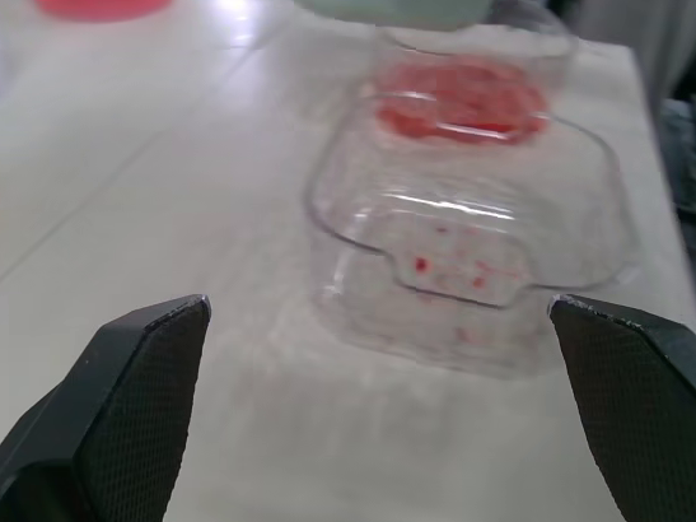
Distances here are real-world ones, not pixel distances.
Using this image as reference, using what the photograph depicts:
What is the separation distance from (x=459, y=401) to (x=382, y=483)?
0.184 feet

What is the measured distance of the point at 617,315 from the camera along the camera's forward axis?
0.266 ft

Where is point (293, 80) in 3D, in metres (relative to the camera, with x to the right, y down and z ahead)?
(-0.052, -0.172, 0.481)

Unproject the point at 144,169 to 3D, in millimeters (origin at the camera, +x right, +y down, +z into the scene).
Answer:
(-148, -66, 361)

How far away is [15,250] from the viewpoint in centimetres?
29.2

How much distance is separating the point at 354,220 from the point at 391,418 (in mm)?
139

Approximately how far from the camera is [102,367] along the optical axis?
0.214 feet

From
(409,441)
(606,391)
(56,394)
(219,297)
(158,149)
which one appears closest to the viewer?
(56,394)

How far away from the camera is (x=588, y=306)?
89mm

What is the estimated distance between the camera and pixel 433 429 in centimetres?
22.5

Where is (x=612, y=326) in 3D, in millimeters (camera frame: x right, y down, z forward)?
(42, 11, 80)

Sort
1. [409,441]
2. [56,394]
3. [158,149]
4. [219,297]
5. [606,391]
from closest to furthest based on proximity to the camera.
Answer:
[56,394], [606,391], [409,441], [219,297], [158,149]

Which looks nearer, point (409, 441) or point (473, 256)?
point (409, 441)

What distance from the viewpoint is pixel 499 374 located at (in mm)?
249

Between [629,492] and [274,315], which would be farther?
[274,315]

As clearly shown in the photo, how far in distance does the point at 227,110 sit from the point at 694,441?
1.399ft

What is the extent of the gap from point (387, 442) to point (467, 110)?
28.7cm

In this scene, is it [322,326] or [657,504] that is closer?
[657,504]

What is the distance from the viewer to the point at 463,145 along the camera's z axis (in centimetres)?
41.3

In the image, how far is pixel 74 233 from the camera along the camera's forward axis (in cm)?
30.6

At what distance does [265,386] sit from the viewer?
9.25 inches

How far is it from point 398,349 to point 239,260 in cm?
10.8

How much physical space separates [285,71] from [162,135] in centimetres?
15.7
